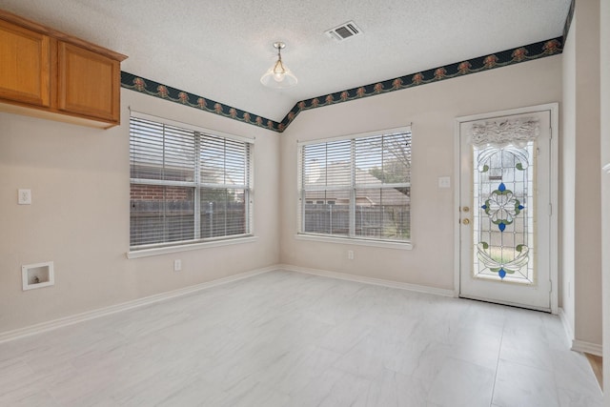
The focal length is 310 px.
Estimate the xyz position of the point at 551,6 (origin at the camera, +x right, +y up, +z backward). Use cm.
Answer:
(213, 170, -267)

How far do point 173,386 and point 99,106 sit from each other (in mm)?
2472

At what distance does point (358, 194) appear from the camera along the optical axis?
4.64m

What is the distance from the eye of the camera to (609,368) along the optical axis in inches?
59.3

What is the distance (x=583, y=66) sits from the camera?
2.46 metres

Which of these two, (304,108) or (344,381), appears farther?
(304,108)

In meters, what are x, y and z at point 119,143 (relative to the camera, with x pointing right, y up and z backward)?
(-1.98, 0.64, -3.31)

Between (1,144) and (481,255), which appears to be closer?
(1,144)

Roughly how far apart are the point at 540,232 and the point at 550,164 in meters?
0.72

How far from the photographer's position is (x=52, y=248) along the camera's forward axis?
2.86 meters

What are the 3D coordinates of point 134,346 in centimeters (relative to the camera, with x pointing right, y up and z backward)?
(-136, -114, -247)

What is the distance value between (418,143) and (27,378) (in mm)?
4322

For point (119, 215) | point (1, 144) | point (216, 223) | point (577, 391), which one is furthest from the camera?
point (216, 223)

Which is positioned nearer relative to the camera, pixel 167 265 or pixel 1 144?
pixel 1 144

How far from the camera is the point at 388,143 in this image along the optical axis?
14.1ft

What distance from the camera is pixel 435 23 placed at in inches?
115

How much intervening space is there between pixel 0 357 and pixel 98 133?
2.04 m

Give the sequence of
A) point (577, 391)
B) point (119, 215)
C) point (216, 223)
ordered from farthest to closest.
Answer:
point (216, 223)
point (119, 215)
point (577, 391)

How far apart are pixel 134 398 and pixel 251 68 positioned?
3.51 metres

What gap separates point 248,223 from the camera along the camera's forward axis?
16.1ft

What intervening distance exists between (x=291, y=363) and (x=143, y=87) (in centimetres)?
326

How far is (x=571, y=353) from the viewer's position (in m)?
2.39

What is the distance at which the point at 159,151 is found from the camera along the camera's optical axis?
12.2ft
